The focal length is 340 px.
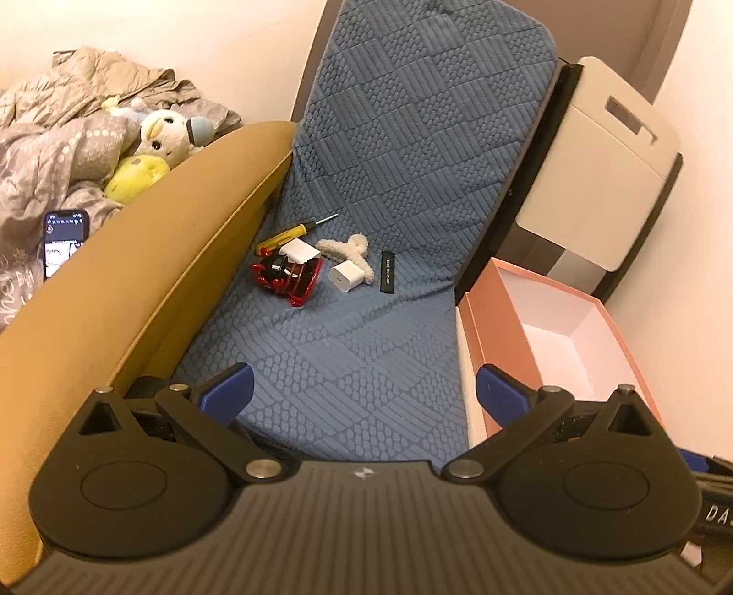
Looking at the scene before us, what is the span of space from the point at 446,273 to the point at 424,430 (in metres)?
0.328

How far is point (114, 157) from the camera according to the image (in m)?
0.436

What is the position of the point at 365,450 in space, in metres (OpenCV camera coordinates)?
(-0.007, 0.183, 0.389)

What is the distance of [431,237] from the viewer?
25.37 inches

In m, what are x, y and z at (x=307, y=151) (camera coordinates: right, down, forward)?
(-0.113, -0.264, 0.565)

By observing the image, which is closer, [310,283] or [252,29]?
[310,283]

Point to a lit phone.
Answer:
(64, 243)

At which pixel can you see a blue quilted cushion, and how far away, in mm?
(376, 256), 655 mm

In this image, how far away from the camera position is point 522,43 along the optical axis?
408 mm

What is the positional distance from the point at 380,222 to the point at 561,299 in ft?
1.396

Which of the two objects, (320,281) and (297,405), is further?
(320,281)

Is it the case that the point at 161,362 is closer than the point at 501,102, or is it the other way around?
the point at 161,362

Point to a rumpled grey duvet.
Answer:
(51,151)

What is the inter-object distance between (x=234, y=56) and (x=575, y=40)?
1059 millimetres

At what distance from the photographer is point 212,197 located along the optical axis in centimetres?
41.3

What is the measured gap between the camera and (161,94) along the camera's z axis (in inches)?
32.17

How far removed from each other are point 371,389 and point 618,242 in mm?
621

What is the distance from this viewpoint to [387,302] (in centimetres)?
57.5

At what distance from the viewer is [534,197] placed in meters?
0.562

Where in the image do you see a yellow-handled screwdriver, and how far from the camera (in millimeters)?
(293,234), 595 millimeters

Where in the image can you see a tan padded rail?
[138, 256]

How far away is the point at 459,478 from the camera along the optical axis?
6.0cm
